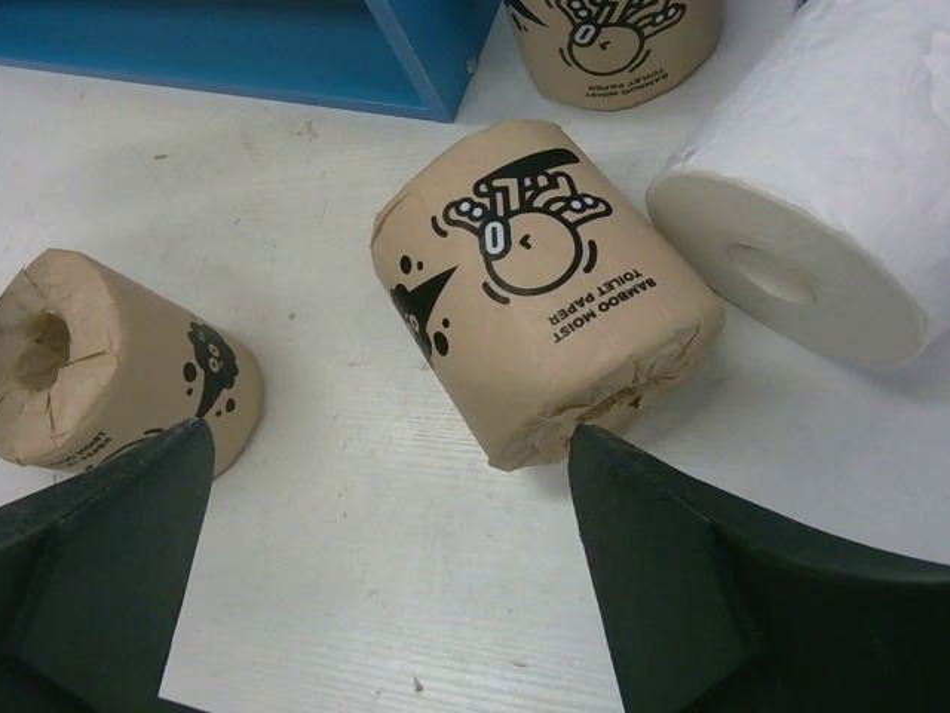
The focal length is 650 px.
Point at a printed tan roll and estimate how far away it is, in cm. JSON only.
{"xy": [561, 315], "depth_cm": 22.1}
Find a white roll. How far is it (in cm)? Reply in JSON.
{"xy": [840, 201], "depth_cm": 18.9}
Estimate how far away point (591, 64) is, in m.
0.307
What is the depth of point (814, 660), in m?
0.062
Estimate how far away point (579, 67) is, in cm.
31.1
